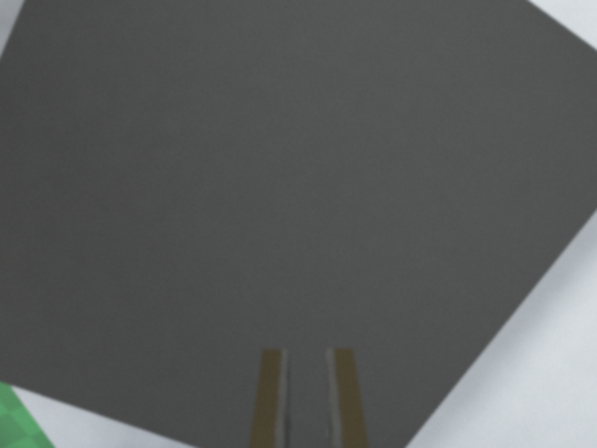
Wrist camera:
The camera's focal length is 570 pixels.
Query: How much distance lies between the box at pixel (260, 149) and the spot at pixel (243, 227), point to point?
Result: 0.023 meters
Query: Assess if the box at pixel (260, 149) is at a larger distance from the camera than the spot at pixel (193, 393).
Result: nope
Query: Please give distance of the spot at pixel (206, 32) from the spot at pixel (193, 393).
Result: 0.111 meters
